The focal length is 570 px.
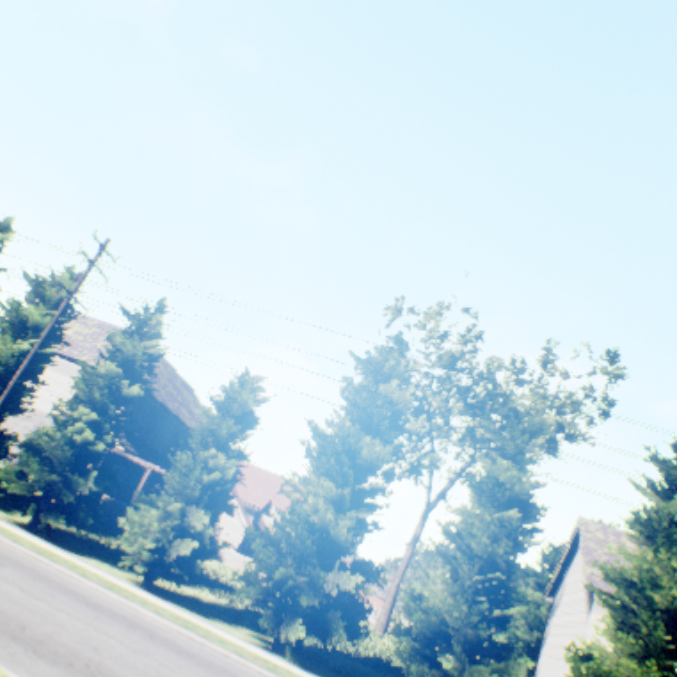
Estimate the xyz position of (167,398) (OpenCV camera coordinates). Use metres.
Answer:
(-11.04, 4.00, 36.42)

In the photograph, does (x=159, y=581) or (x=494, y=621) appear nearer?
(x=494, y=621)

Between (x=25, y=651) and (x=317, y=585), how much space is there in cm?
1151

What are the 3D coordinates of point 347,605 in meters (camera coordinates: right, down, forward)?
(0.30, 9.14, 19.05)

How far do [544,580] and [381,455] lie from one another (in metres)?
41.1

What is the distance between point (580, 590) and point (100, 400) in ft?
85.1

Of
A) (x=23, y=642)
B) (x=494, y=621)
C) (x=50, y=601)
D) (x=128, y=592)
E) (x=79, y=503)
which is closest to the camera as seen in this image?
(x=23, y=642)

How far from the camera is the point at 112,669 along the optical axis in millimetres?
9188

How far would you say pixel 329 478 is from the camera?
68.1 ft

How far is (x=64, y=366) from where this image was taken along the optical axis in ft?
109

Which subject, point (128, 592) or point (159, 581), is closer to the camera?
point (128, 592)

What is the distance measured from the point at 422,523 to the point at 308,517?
21.4 meters

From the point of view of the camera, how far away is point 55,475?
2156 centimetres

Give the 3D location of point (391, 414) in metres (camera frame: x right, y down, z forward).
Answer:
(2.10, 3.09, 22.43)

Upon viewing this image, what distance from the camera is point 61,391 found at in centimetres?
3243

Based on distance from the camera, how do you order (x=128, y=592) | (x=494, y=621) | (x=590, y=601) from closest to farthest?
(x=128, y=592), (x=494, y=621), (x=590, y=601)

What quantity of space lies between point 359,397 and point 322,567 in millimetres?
6228

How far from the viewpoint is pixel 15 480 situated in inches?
852

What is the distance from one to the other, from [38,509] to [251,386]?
9.41m

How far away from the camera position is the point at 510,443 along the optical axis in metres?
20.3

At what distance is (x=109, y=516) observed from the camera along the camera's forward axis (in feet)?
93.8

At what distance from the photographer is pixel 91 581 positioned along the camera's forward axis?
52.3 feet

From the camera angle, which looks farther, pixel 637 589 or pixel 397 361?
pixel 397 361
